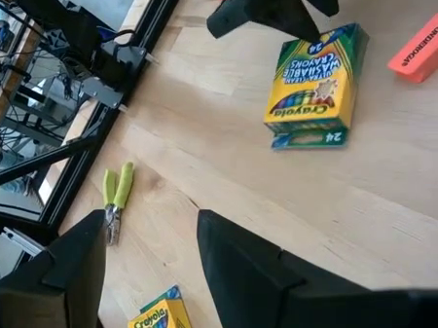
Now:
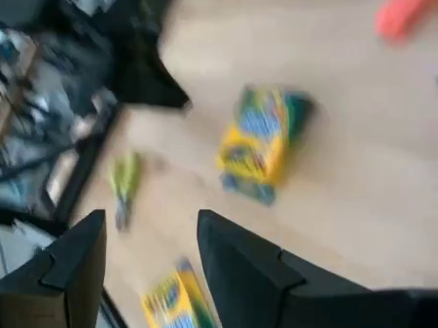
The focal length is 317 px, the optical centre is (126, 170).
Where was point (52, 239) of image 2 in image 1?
[41, 249]
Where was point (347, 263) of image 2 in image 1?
hidden
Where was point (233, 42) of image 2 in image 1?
[237, 58]
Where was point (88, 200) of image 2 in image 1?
[78, 206]
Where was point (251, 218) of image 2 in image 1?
hidden
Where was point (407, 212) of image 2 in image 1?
[410, 273]
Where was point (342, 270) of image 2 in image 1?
hidden
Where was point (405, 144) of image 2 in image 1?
[413, 199]
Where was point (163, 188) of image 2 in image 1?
[156, 205]
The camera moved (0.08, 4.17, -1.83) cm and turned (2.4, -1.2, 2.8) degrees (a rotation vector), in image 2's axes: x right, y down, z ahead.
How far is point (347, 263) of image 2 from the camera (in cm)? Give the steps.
Match in image 1: hidden, so can't triangulate
Depth ≈ 25.8 cm
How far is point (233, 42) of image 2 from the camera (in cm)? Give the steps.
Match in image 1: (237, 58)
Lens distortion: small
Corrected for the turn = (237, 58) rotated by (-2.4, 1.2, -2.8) degrees = (238, 67)
Shift in y = 67 − 42 = 25 px
Pixels from centre = 67 − 170 = -103 px
Depth = (focal length × move down − pixels from centre × move ahead) / shift = (317 × 4.17 − (-103) × (-1.83)) / 25 = (1321.89 − 188.49) / 25 = 1133.4 / 25 = 45.3 cm
